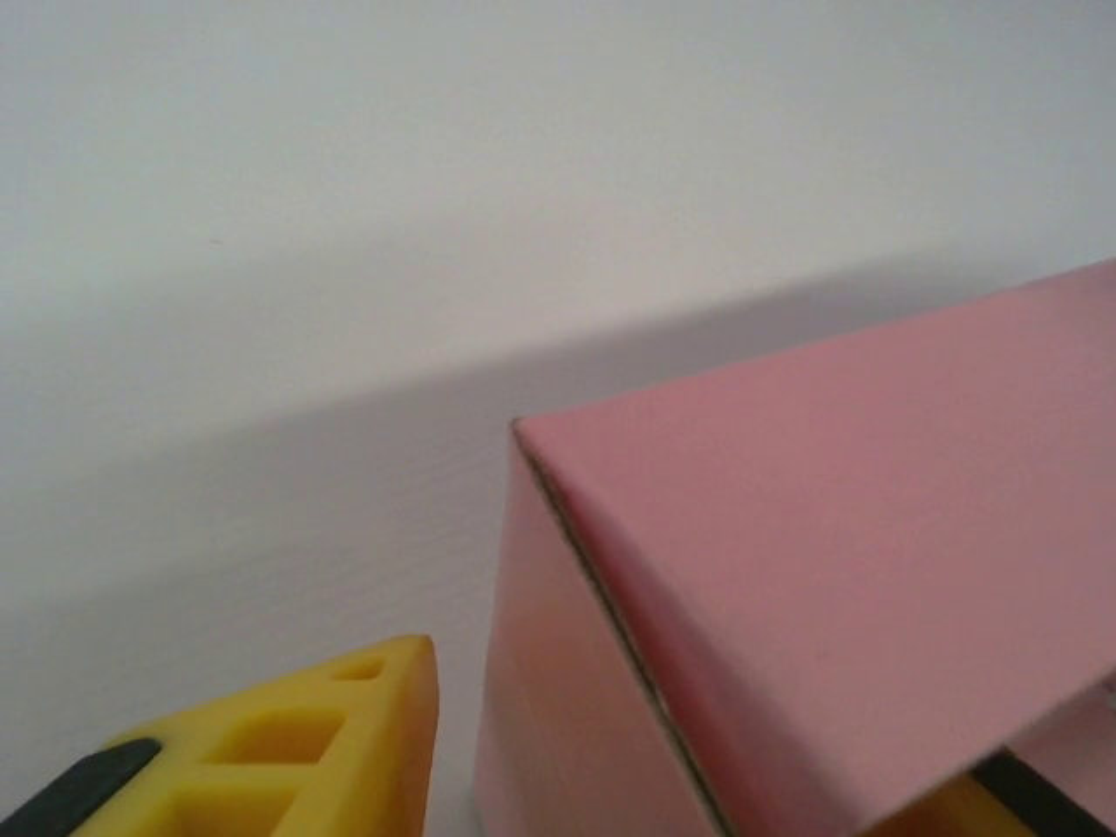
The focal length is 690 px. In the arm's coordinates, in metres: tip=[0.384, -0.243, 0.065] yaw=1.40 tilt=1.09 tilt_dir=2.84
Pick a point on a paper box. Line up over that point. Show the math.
Paper box: at (820, 543)
Where the gripper would land: (566, 672)
Gap right in the picture ~ 0.014 m
Gap up in the picture ~ 0.001 m
Picture right, in the arm's axes = (cos(yaw), sin(yaw)) = (cos(1.40), sin(1.40)) = (0.170, 0.985)
Picture up, in the arm's axes = (-sin(yaw), cos(yaw)) = (-0.985, 0.170)
Move = gap right * picture right + gap up * picture up = 0.014 * (0.170, 0.985) + 0.001 * (-0.985, 0.170) = (0.001, 0.014) m
New position = tip + move = (0.384, -0.243) + (0.001, 0.014) = (0.385, -0.229) m
Distance to move = sqrt(0.001**2 + 0.014**2) = 0.014 m
Lined up before moving (within 0.02 m)? 0.014 < 0.02, so yes
